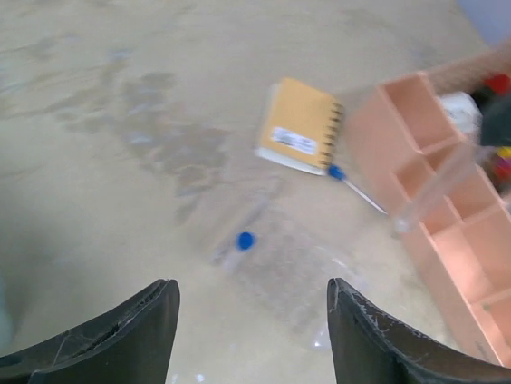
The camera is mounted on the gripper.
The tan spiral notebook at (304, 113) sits 0.449 meters from the camera.
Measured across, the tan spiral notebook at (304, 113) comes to 0.084 meters.
